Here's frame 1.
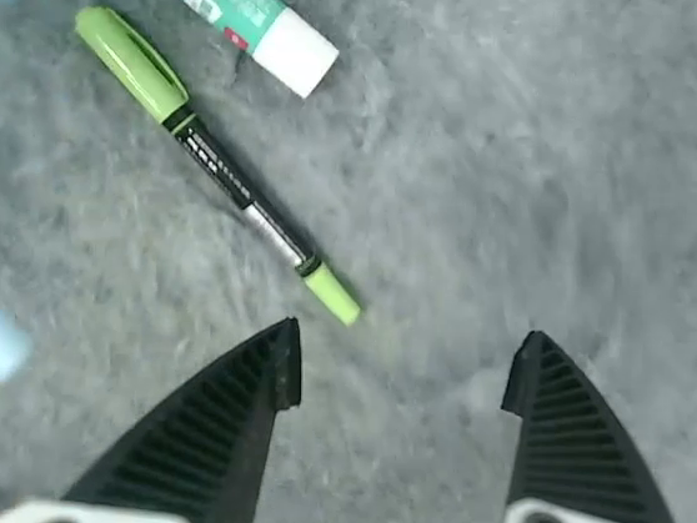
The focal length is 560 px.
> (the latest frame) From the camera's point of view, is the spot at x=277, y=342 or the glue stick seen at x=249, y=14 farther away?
the glue stick seen at x=249, y=14
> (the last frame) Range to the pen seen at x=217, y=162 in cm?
about 19.8 centimetres
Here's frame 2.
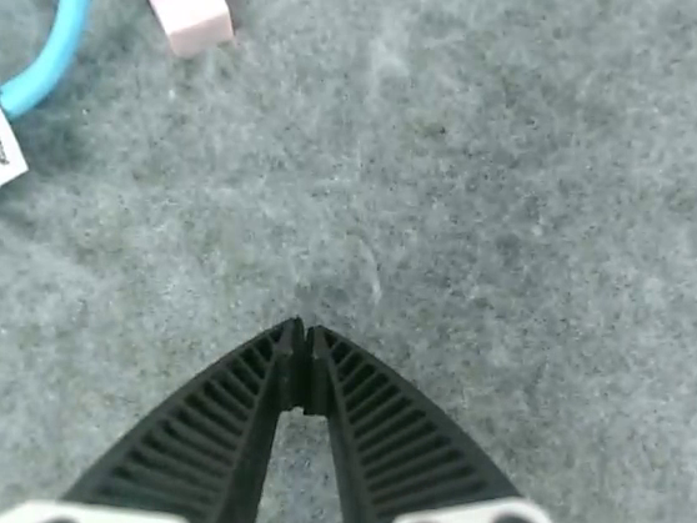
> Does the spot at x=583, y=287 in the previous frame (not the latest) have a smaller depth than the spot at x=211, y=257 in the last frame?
no
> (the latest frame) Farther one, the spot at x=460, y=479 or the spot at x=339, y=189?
the spot at x=339, y=189
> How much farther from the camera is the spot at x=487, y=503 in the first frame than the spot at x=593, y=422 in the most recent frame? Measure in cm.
11.7 centimetres
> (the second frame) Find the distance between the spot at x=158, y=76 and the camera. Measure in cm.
about 13.8 centimetres
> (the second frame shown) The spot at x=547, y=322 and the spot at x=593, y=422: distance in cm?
about 2.7 centimetres
